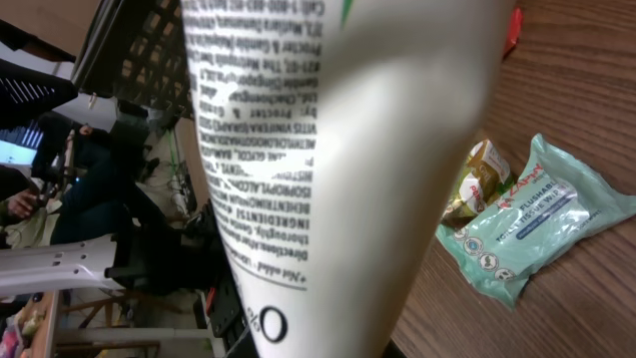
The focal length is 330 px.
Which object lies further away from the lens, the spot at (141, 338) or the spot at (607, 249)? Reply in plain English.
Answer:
the spot at (141, 338)
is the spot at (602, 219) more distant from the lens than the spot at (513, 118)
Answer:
No.
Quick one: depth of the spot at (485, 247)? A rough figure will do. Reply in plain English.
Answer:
Maybe 25 cm.
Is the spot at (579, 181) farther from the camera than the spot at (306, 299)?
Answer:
Yes.
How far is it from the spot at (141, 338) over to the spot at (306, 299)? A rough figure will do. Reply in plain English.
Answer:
The distance is about 208 cm.
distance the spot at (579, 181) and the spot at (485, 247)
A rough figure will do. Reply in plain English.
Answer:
8 cm
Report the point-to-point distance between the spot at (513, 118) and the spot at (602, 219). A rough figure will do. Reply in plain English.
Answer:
Estimated: 12 cm.
